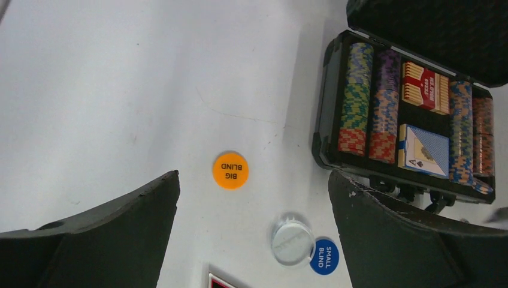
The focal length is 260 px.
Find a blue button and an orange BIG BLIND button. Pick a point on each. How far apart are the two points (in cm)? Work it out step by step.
Blue button: at (325, 259), depth ≈ 37.0 cm
Orange BIG BLIND button: at (230, 166), depth ≈ 34.8 cm
Offset across the image ≈ 19.2 cm
Depth offset = 37.0 - 34.8 = 2.2 cm
Distance = √(offset across the image² + depth offset²) = √(19.2² + 2.2²) = 19.3 cm
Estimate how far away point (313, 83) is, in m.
0.412
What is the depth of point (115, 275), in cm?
8.1
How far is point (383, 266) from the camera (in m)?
0.085
